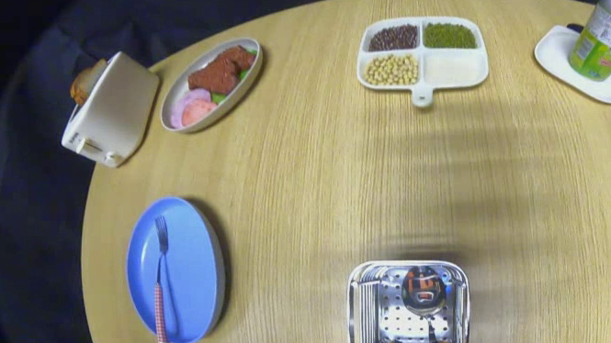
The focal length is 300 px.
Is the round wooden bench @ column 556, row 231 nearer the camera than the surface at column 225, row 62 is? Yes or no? yes
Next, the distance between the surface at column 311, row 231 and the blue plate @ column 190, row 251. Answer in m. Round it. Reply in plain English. From the surface at column 311, row 231 to the blue plate @ column 190, row 251 it is 0.17 m.
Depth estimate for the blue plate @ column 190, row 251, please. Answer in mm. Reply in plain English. From where the picture was taken, the blue plate @ column 190, row 251 is about 361 mm away.
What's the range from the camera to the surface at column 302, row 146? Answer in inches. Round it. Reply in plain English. In camera coordinates, the surface at column 302, row 146 has a depth of 14 in.
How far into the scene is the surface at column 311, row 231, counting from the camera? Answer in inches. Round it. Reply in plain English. From the lens, the surface at column 311, row 231 is about 12 in away.
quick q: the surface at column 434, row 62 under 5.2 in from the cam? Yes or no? no
